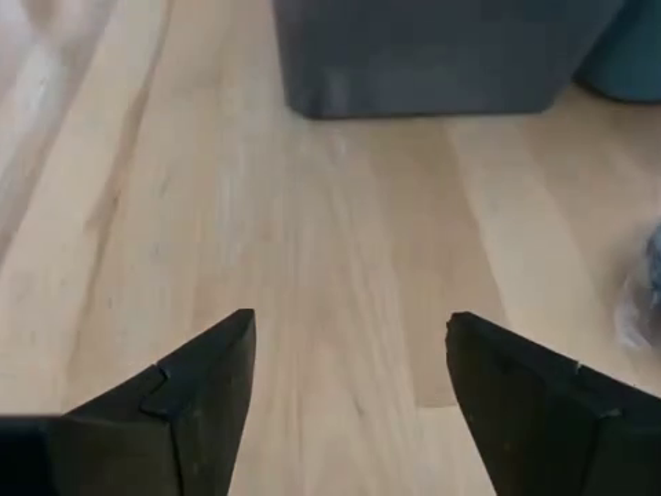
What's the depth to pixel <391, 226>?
230 millimeters
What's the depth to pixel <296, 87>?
260 millimeters
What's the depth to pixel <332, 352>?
189 millimeters
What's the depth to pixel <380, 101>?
268 millimeters
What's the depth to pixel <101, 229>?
219 millimeters
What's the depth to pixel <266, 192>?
240 millimeters
